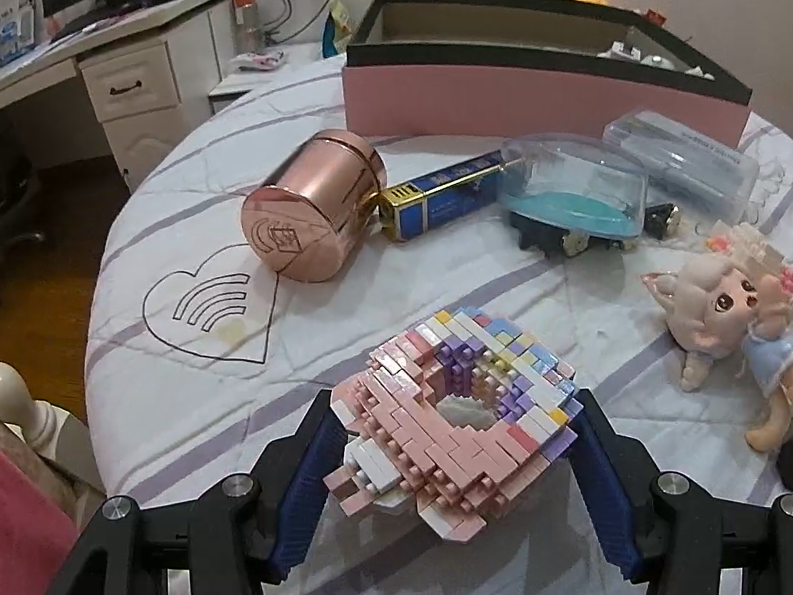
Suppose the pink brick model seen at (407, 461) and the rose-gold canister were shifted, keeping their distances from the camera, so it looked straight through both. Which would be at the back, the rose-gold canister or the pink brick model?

the rose-gold canister

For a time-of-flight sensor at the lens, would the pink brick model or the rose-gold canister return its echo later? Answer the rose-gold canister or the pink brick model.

the rose-gold canister

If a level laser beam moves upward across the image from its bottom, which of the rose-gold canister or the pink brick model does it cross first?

the pink brick model

